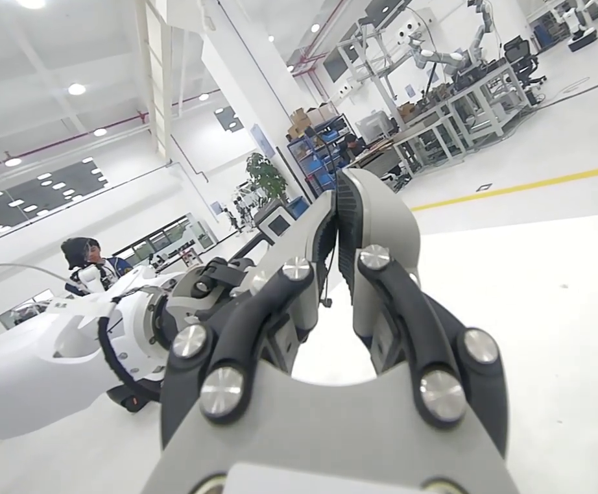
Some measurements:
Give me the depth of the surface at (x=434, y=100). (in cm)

about 349.4 centimetres

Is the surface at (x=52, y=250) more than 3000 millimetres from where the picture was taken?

yes

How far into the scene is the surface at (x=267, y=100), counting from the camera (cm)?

about 385.0 centimetres

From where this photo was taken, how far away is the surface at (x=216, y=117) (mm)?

about 7044 millimetres

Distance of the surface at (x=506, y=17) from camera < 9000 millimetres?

yes

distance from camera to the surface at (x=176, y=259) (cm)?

about 694.6 centimetres

